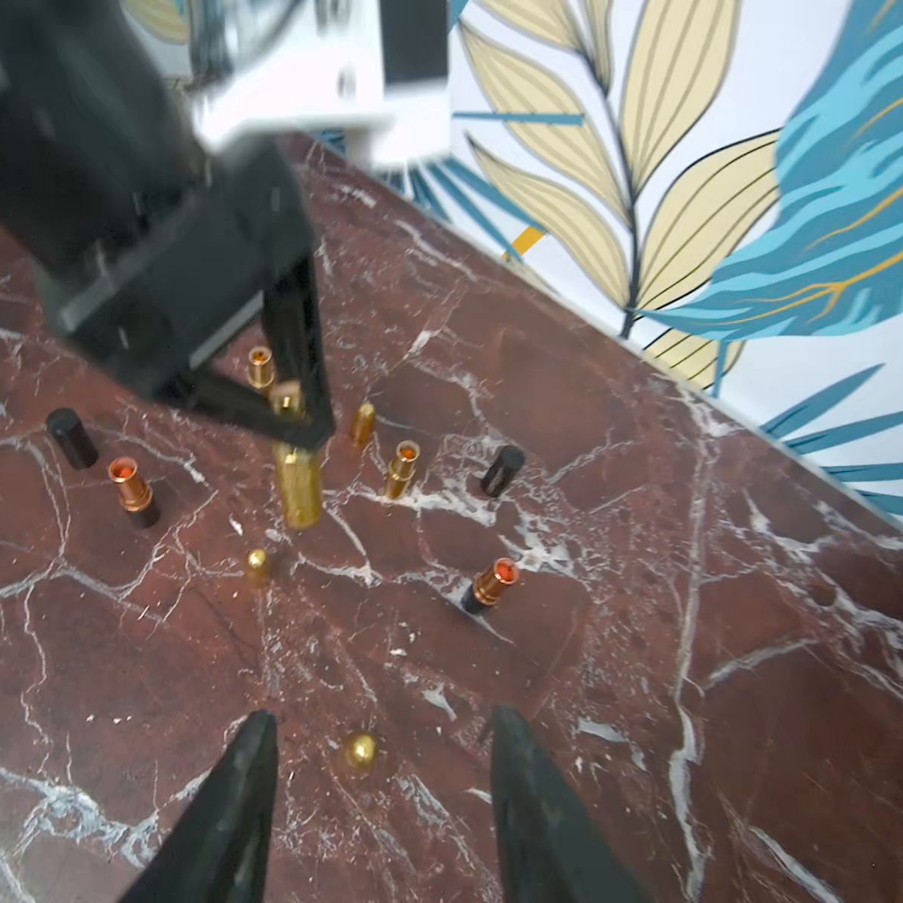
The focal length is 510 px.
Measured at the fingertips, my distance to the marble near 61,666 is 12 inches.
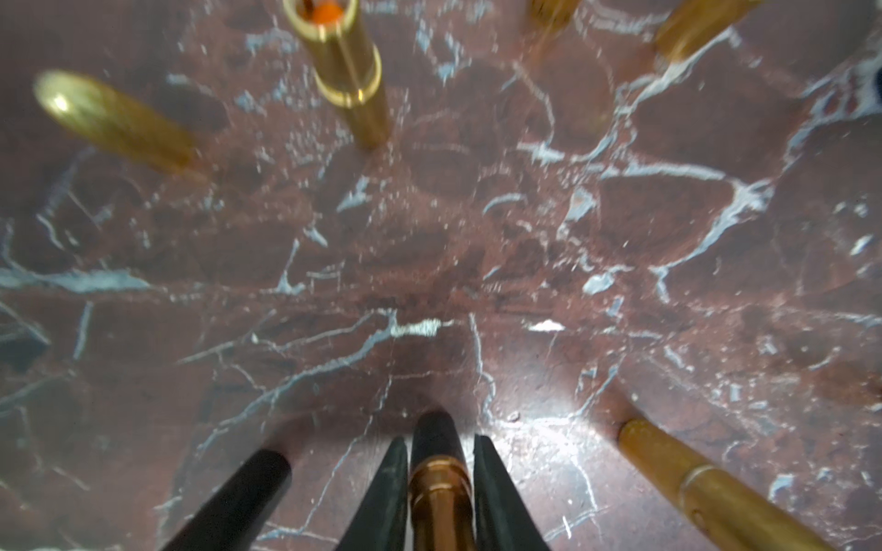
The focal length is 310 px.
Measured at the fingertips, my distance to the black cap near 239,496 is 3 inches.
